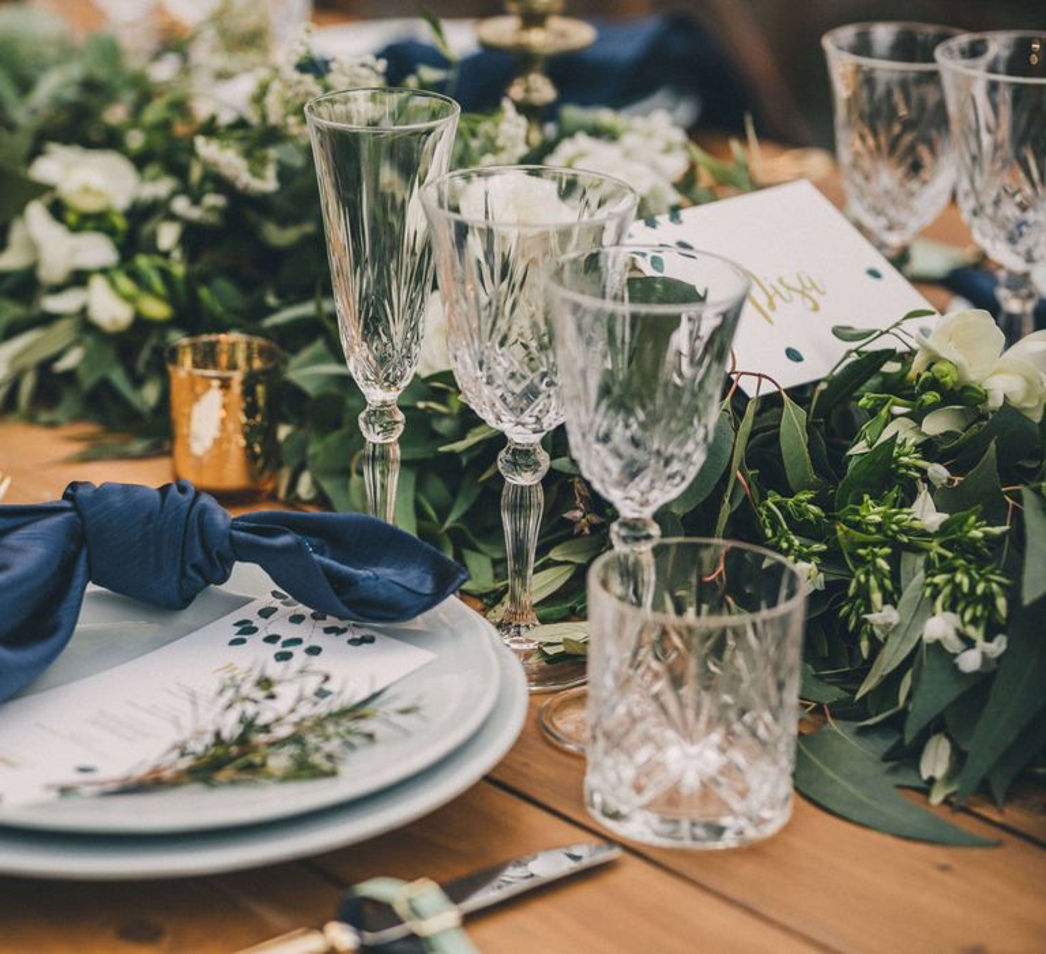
width of the crystal tumbler? No need to be exact.
3 in

I need the width of the gold candle holder seen at (225, 412). No need to be exact.
2 in

Grasp planning: width of the place card seen at (793, 278)? No need to be exact.
5 in

I need to know which is nearer the camera, the gold candle holder seen at (225, 412) or the crystal champagne flute seen at (379, 248).
The crystal champagne flute

From where the camera stands, is the place card seen at (793, 278) or the crystal tumbler closer?
The crystal tumbler

What's the overall length of the gold candle holder seen at (225, 412)? No need to be exact.
3 in

